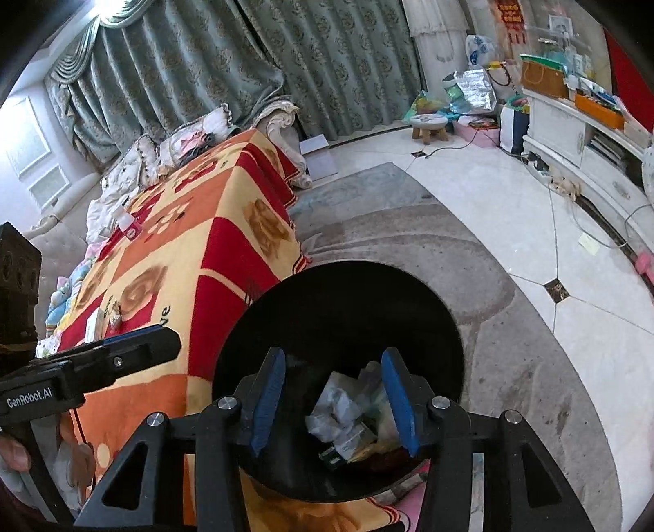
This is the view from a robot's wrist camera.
Of the point at (220, 236) and the point at (176, 400), nearest the camera position is the point at (176, 400).
Of the point at (298, 449) and the point at (494, 242), nearest the camera position is the point at (298, 449).
Of the point at (216, 205) and the point at (350, 311), nearest the camera position is the point at (350, 311).
The depth of the point at (193, 359) is 0.210 m.
